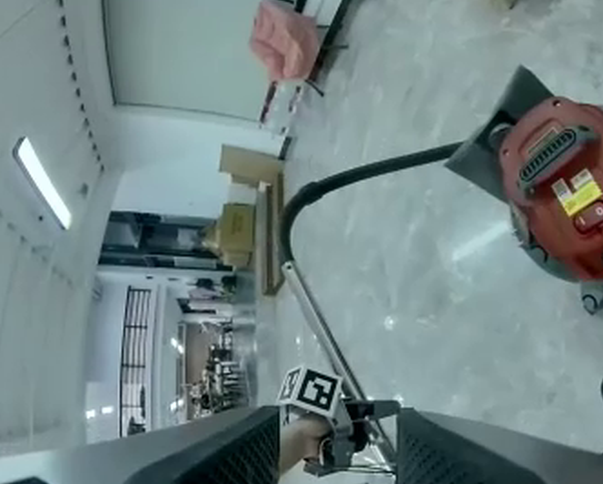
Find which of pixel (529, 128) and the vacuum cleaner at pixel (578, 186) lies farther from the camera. Pixel (529, 128)
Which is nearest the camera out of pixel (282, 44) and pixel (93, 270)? Pixel (282, 44)
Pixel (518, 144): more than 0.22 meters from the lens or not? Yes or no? Yes
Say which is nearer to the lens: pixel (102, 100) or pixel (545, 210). Pixel (545, 210)
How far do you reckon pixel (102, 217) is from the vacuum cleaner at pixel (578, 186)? 4.9 meters
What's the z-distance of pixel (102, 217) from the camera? 3.8 meters
